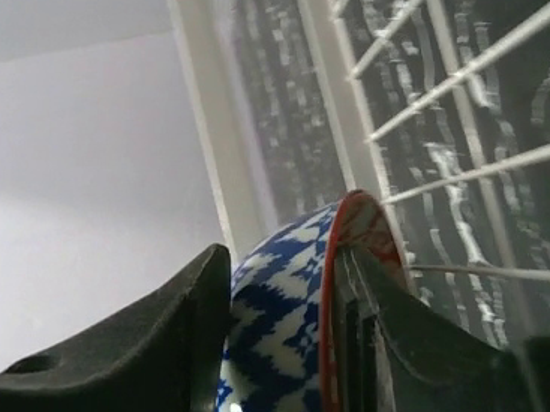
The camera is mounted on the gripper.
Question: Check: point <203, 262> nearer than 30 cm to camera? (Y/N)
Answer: Y.

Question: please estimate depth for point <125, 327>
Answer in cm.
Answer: 9.0 cm.

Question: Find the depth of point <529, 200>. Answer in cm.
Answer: 21.0 cm.

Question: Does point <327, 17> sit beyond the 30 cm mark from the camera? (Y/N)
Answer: N.

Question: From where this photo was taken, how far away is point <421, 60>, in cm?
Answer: 27.4 cm.

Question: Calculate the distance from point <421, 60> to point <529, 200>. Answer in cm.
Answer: 9.5 cm.

